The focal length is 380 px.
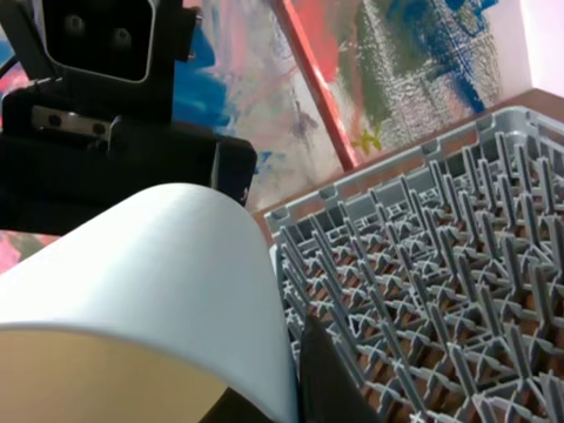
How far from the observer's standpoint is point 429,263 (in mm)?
530

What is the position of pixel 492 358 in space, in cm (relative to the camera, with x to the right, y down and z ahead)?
(21.8, 15.2, 39.0)

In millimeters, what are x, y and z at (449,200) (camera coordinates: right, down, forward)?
(278, -19, 629)

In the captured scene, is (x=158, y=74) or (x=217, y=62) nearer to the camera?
(x=158, y=74)

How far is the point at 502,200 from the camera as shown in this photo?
566mm

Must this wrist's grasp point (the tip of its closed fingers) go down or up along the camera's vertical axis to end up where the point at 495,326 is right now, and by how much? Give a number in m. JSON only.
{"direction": "down", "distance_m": 0.092}

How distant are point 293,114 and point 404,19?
0.979 ft

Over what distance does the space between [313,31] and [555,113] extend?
49.6 cm

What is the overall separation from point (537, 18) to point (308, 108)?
479 mm

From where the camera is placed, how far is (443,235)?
47.5cm

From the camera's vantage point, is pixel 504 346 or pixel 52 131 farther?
pixel 504 346

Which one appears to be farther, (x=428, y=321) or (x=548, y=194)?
(x=548, y=194)

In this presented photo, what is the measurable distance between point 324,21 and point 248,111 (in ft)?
0.80

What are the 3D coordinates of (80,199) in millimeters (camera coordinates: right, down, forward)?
(-102, -6, 193)

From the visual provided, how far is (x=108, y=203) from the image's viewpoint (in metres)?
0.20

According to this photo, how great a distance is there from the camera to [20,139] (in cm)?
18.1

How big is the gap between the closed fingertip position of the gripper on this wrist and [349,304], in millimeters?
470

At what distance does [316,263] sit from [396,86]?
1.487ft

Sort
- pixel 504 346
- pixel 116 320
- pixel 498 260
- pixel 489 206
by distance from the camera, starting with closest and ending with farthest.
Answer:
1. pixel 116 320
2. pixel 504 346
3. pixel 498 260
4. pixel 489 206

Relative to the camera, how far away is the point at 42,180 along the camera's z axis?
0.608 feet

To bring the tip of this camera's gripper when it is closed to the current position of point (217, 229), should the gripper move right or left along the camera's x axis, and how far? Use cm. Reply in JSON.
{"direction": "left", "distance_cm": 1.8}

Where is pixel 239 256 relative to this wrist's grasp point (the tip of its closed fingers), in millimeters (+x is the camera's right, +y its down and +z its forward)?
(-12, -23, 5)

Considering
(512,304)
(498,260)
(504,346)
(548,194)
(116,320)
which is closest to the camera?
(116,320)

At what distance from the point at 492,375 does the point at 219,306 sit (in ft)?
1.34

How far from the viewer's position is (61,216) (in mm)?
192

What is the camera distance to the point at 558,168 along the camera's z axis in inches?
21.74

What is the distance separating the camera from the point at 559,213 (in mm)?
517
